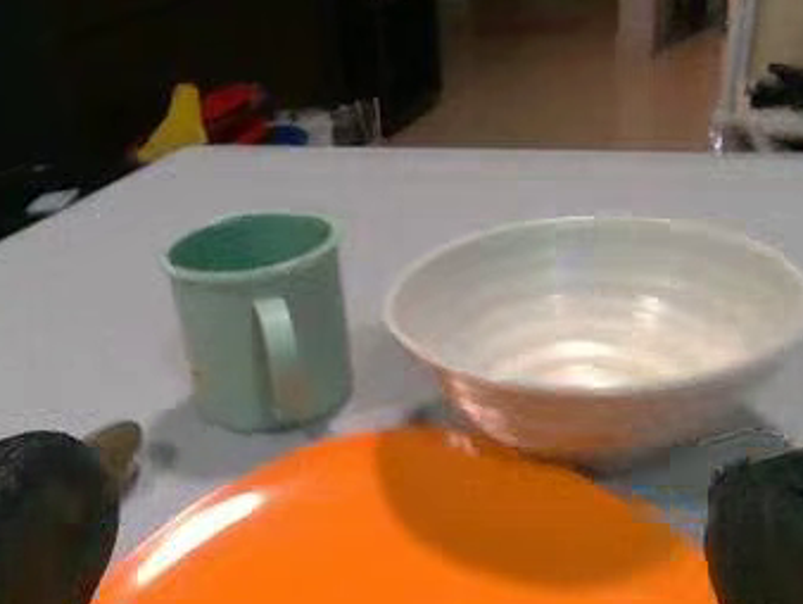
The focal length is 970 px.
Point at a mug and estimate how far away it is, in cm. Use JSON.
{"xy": [250, 277], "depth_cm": 39.6}
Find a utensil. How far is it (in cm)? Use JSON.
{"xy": [583, 338], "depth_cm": 43.3}
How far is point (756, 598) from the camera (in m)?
0.090
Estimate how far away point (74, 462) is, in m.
0.091
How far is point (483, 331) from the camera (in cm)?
42.5
